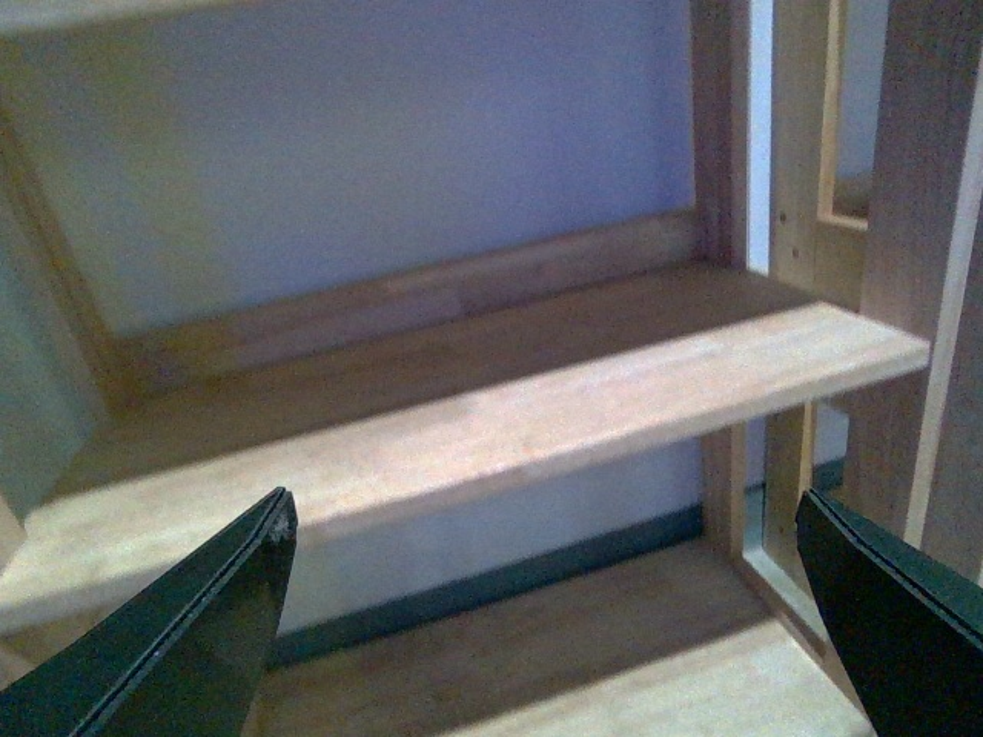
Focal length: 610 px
the shelf board at 410,423 distance from fingertips - 34.5 cm
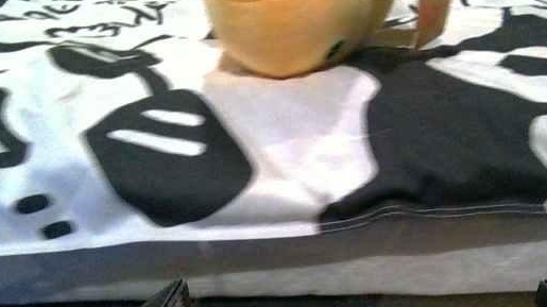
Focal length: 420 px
the paper tag at 429,31 distance from fingertips - 26.1 cm
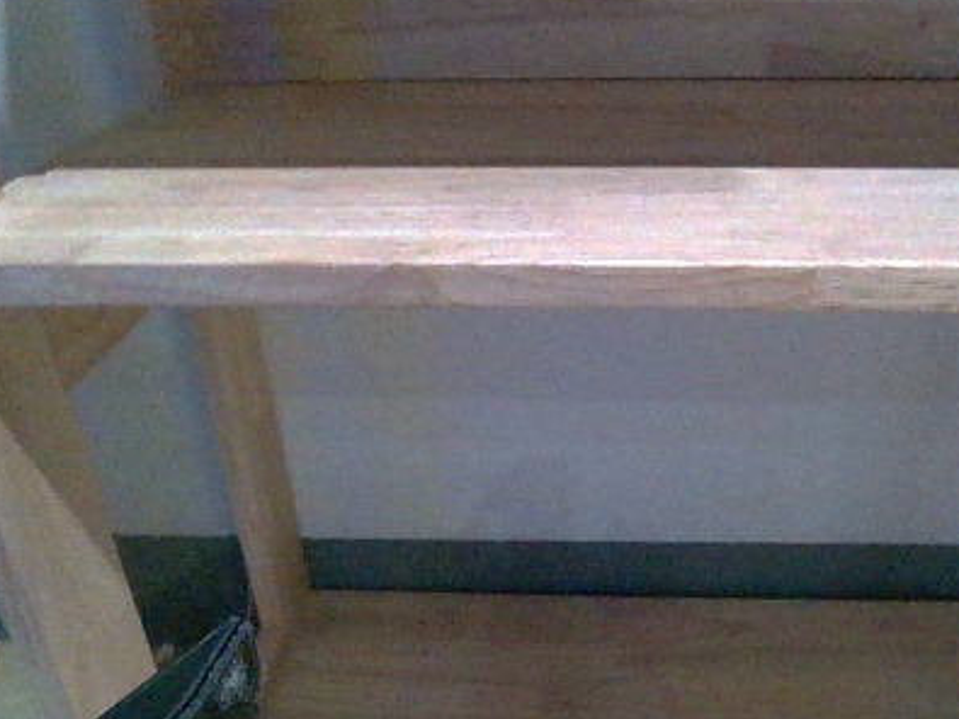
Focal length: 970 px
the shelf board at 933,197 distance from fingertips - 31.8 cm
